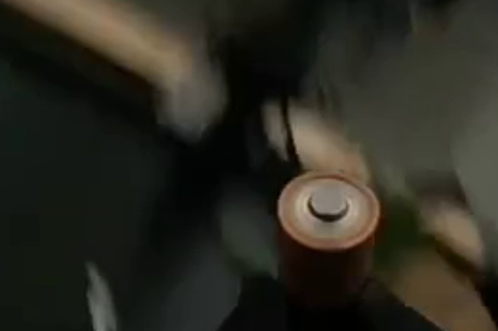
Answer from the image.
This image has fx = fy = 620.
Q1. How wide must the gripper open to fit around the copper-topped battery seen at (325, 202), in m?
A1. 0.013 meters

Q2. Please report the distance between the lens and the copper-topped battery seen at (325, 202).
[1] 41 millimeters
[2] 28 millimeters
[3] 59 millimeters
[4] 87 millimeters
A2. [4] 87 millimeters

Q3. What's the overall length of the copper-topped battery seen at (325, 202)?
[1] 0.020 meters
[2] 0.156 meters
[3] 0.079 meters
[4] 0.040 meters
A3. [1] 0.020 meters

